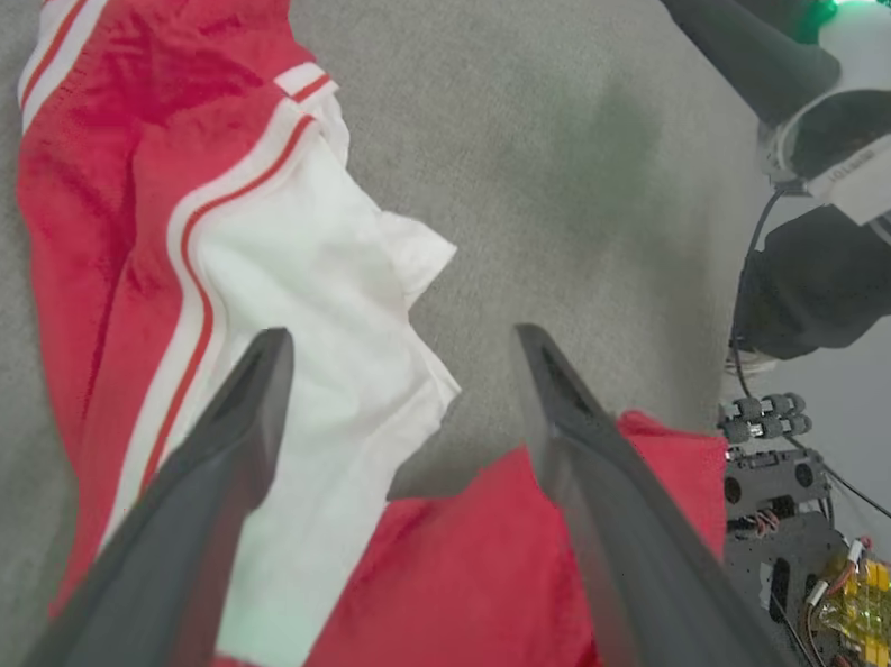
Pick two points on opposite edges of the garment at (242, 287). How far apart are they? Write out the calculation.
Physical size ≈ 13.4 cm
Endpoints: (37, 307), (439, 269)
Apparent size = √((439 - 37)² + (307 - 269)²) = 404 px
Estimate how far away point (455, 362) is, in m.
0.233
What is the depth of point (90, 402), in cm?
17.0
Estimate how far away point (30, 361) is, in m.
0.176
